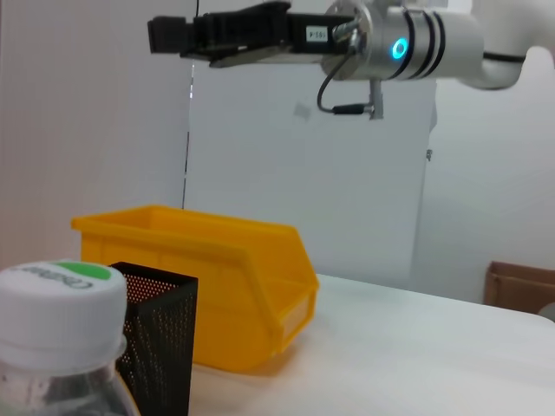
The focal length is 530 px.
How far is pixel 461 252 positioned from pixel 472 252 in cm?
4.6

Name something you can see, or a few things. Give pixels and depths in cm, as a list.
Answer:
- pen holder (162, 341): 35.4 cm
- yellow trash can (227, 276): 46.8 cm

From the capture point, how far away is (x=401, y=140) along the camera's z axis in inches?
32.97

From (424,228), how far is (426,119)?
1.82 meters

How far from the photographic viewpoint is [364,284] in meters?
0.83

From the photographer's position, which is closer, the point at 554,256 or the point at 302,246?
the point at 302,246

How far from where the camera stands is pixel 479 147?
2.43 m

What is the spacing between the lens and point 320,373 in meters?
0.51

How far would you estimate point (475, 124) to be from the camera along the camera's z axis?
242.4cm

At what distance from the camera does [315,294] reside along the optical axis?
573mm

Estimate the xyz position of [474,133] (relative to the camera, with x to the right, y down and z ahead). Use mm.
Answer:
(926, -354, 2431)

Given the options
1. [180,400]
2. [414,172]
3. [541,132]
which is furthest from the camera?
[541,132]

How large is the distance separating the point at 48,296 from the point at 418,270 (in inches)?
102.68

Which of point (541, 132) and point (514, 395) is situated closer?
point (514, 395)

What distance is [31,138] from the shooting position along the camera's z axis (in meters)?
0.59

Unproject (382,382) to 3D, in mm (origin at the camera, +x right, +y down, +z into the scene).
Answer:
(104, 162, 499)

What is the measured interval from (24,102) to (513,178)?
2289 millimetres

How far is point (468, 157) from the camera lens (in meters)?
2.45
